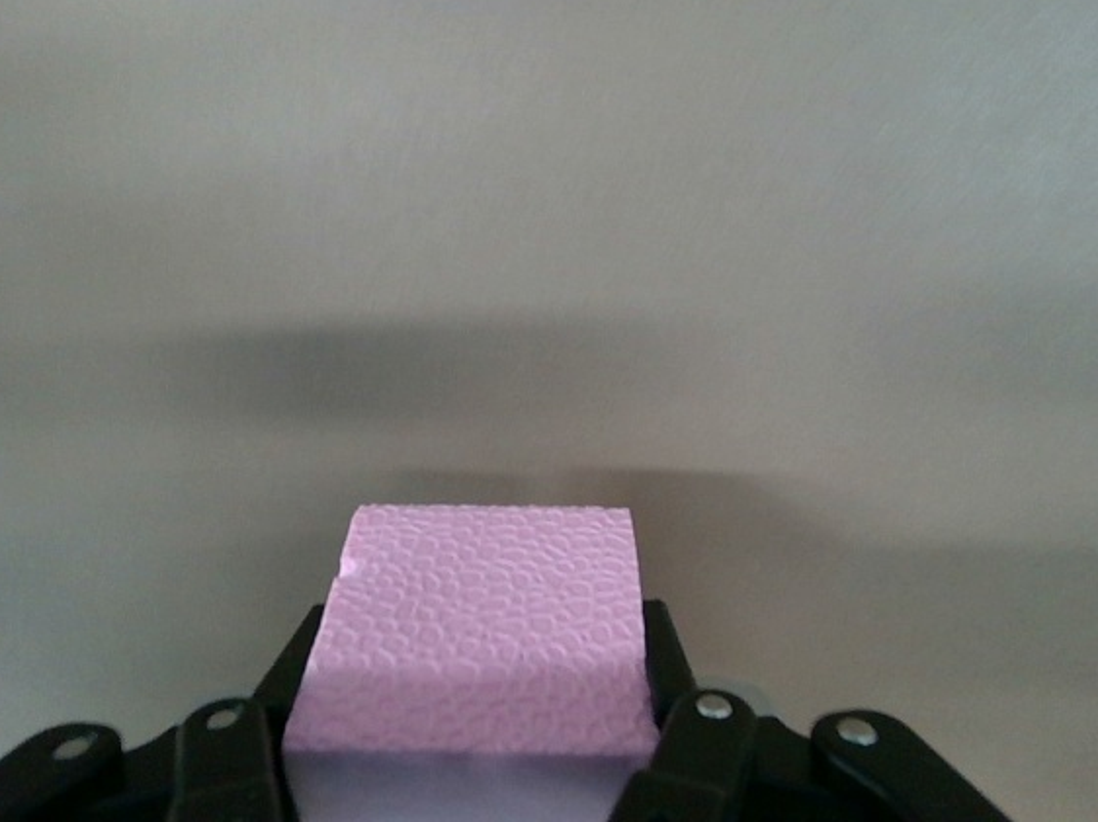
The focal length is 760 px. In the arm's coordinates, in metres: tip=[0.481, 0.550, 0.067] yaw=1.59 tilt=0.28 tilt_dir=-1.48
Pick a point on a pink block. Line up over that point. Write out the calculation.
Pink block: at (481, 631)
Where the gripper would land: (490, 631)
Gap right in the image ≈ 0.010 m
Gap up in the image ≈ 0.019 m
Image right, in the arm's axes = (cos(yaw), sin(yaw)) = (cos(1.59), sin(1.59)) = (-0.019, 1.000)
Image up, in the arm's axes = (-sin(yaw), cos(yaw)) = (-1.000, -0.019)
Move = gap right * image right + gap up * image up = 0.010 * (-0.019, 1.000) + 0.019 * (-1.000, -0.019) = (-0.019, 0.010) m
Goal = tip + move = (0.481, 0.550) + (-0.019, 0.010) = (0.462, 0.560) m
Distance to move = sqrt((-0.019)^2 + 0.010^2) = 0.021 m
Already lined up (within 0.02 m)? 0.021 >= 0.02, so no
